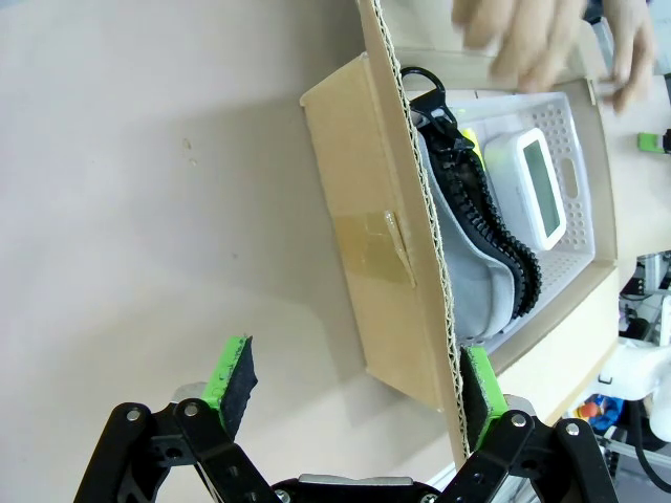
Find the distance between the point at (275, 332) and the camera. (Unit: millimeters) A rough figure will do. The distance between the camera and the point at (275, 332) comes out to 296 millimeters.
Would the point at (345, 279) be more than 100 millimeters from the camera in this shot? Yes.
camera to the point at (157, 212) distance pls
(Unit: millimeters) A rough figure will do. The camera is separated from the point at (157, 212) by 250 millimeters.
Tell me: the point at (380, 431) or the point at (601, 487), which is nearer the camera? Comparing how far the point at (380, 431) and the point at (601, 487) are from the camera, the nearer is the point at (601, 487).
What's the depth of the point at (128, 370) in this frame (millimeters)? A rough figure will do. The scene depth at the point at (128, 370) is 238 millimeters.
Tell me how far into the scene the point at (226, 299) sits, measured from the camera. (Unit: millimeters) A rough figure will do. Along the camera's viewing axis, the point at (226, 299) is 277 millimeters out.
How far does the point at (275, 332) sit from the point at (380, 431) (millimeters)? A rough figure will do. Measured in 3D, the distance from the point at (380, 431) to the point at (275, 332) is 150 millimeters.
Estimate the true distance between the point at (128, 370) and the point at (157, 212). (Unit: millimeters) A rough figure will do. Between the point at (128, 370) and the point at (157, 212), the distance is 117 millimeters.
